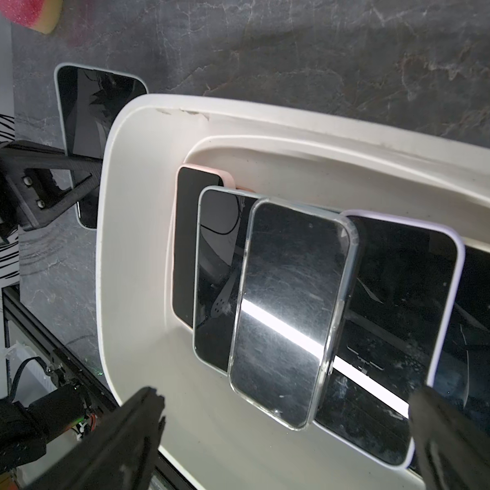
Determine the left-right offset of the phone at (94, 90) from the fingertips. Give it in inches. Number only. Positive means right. -9.6
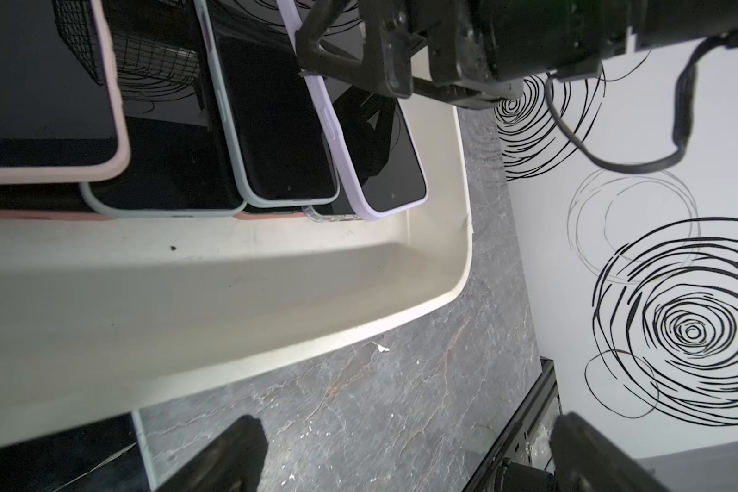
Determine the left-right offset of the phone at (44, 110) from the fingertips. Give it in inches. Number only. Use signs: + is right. -5.9
